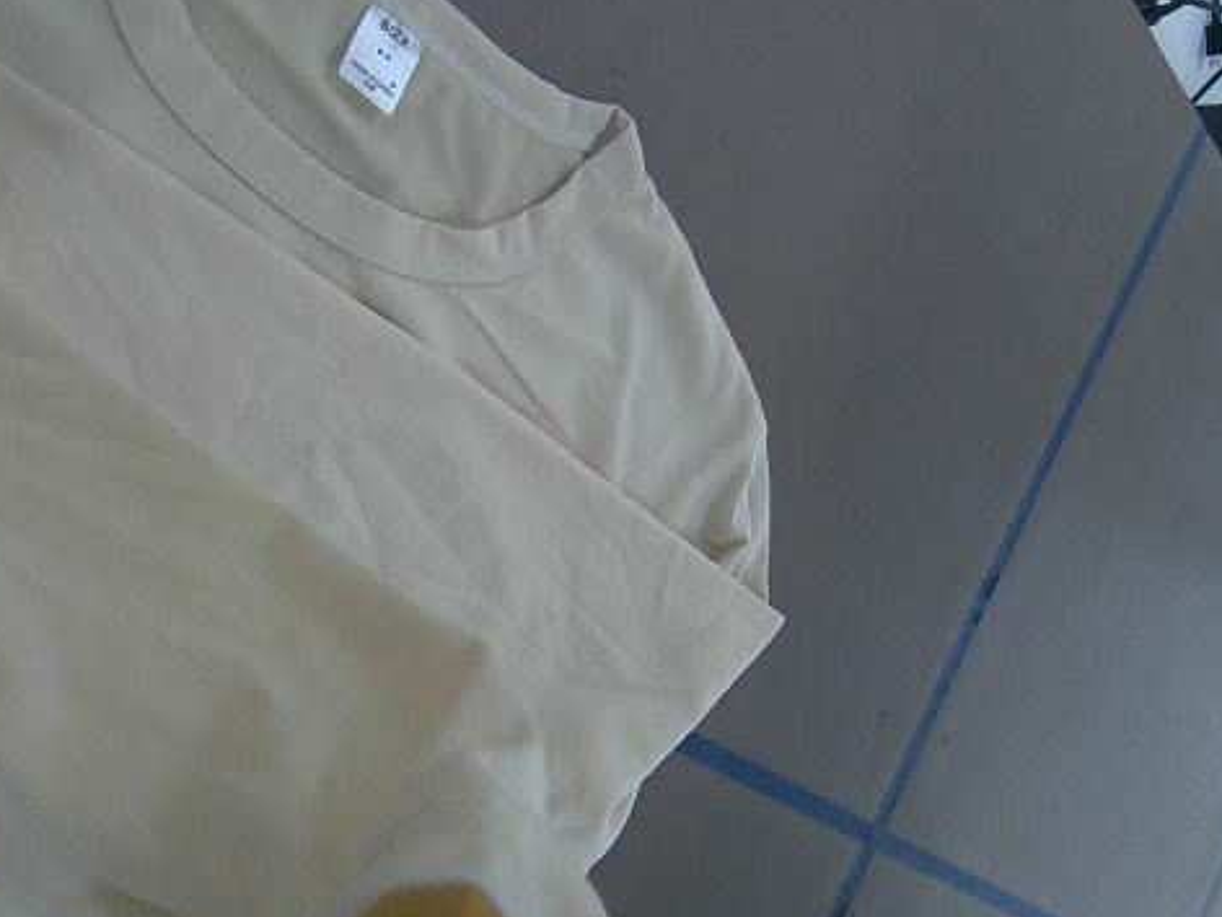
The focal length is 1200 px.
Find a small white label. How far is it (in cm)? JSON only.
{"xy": [379, 60], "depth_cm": 34.7}
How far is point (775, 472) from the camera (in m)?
0.483
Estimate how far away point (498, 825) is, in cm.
17.8
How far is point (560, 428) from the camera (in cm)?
41.3
